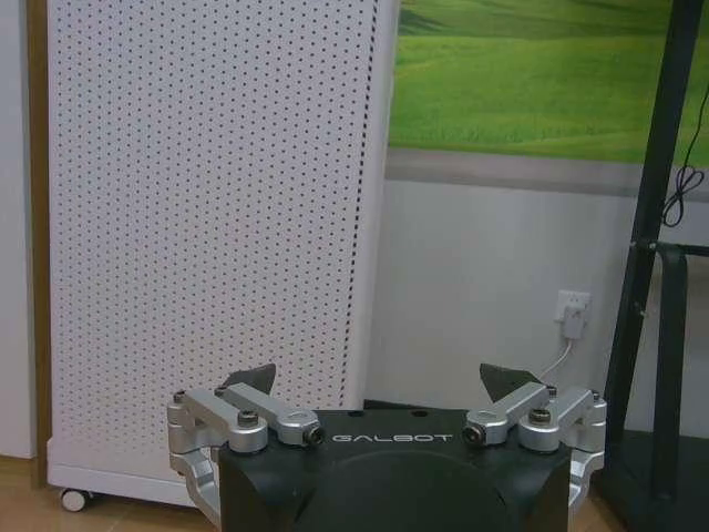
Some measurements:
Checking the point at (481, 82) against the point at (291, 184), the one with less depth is the point at (291, 184).
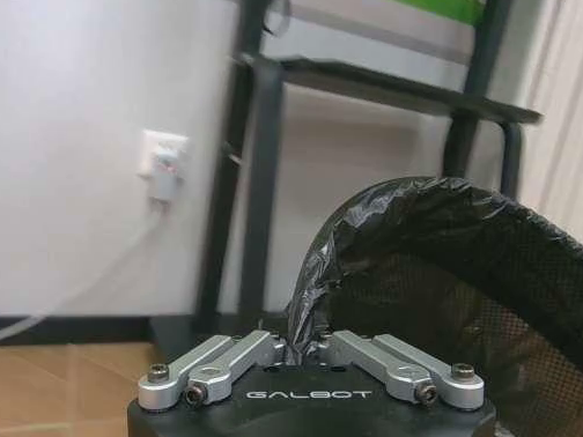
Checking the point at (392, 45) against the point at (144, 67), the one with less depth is the point at (144, 67).
